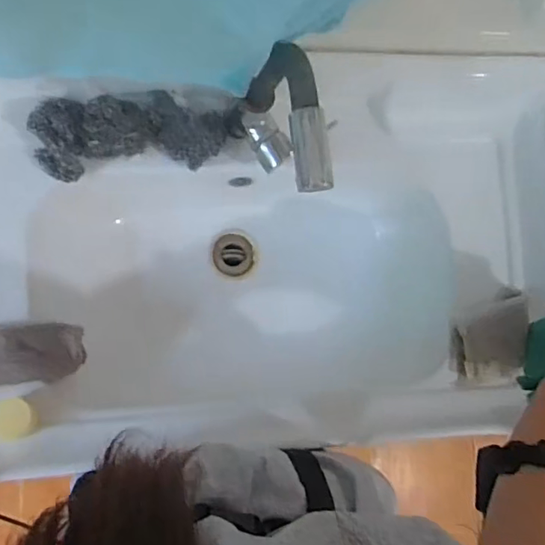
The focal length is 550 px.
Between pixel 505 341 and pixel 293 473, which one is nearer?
pixel 293 473

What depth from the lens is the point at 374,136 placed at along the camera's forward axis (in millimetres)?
742

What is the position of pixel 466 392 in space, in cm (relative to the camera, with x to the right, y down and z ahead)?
(24.5, 15.3, 71.4)

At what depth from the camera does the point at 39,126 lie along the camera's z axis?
1.943 feet

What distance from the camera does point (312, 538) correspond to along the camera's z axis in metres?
0.326

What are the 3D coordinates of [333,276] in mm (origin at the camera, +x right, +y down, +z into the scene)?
(84, 6, 779)

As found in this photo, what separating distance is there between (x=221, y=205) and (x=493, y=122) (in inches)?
14.88

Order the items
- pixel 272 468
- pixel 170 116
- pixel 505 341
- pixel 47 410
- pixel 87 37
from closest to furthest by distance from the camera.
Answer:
pixel 87 37
pixel 272 468
pixel 47 410
pixel 170 116
pixel 505 341

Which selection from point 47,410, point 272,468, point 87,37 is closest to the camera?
point 87,37

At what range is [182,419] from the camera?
628 mm

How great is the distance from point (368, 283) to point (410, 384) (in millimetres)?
145

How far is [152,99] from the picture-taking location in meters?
0.646

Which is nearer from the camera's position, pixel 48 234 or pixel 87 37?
pixel 87 37

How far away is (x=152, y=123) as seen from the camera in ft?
2.097

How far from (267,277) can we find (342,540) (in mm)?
497

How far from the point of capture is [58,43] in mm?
414

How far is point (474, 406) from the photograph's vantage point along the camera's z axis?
2.339 feet

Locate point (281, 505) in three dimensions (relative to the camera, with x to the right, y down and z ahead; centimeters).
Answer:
(0.7, 19.7, 45.6)

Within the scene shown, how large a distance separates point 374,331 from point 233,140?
312mm

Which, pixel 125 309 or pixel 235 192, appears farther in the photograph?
pixel 235 192

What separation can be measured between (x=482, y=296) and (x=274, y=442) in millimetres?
327

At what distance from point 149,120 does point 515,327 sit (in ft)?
1.712

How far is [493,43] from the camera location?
2.410ft
